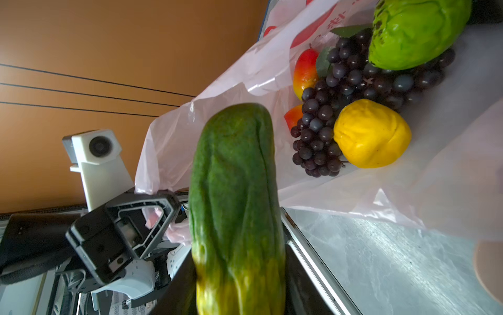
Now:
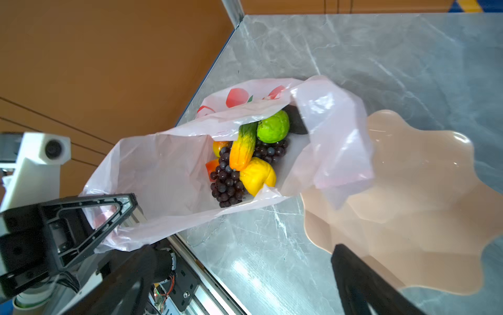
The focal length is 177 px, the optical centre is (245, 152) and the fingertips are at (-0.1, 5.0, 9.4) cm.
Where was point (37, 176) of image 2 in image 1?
[101, 174]
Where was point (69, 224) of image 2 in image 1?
[132, 221]
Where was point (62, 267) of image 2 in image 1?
[138, 258]
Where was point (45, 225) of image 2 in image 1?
[114, 224]
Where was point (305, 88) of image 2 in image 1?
out of view
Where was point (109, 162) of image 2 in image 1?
[144, 158]
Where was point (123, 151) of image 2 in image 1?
[159, 137]
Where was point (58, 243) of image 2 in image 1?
[129, 238]
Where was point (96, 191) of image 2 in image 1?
[141, 191]
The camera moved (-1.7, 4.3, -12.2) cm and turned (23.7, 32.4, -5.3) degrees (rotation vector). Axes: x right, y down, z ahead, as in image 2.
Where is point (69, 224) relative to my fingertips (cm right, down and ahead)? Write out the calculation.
Match in image 1: (132, 221)
Lens distortion: small
Without the rotation = (132, 221) rotated by (-23.7, -32.4, 5.3) degrees = (-413, 513)
Disparity in x = -413 − 69 = -482 px
Pixels from centre = -413 − 245 = -658 px
Depth = (focal length × move right − pixels from centre × move ahead) ÷ disparity = (177 × (-1.7) − (-658) × (-12.2)) ÷ (-482) = (-300.9 − 8027.6) ÷ (-482) = -8328.5 ÷ (-482) = 17.3 cm
Right of the camera ≈ -17.3 cm
Down from the camera ≈ 6.6 cm
Offset = (right, down, depth) − fingertips = (-17.3, 6.6, 17.3) − (-0.1, 5.0, 9.4) = (-17.2, 1.6, 7.9) cm
Is that point where the fingertips would close? no
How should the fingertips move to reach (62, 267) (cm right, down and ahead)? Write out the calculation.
Match in image 1: (138, 258)
Lens distortion: small
Without the rotation = (138, 258) rotated by (-23.7, -32.4, 5.3) degrees = (-588, 785)
Disparity in x = -588 − 62 = -650 px
Pixels from centre = -588 − 245 = -833 px
Depth = (focal length × move right − pixels from centre × move ahead) ÷ disparity = (177 × (-1.7) − (-833) × (-12.2)) ÷ (-650) = (-300.9 − 10162.6) ÷ (-650) = -10463.5 ÷ (-650) = 16.1 cm
Right of the camera ≈ -16.7 cm
Down from the camera ≈ 9.8 cm
Offset = (right, down, depth) − fingertips = (-16.7, 9.8, 16.1) − (-0.1, 5.0, 9.4) = (-16.6, 4.8, 6.7) cm
Is that point where the fingertips would close? no
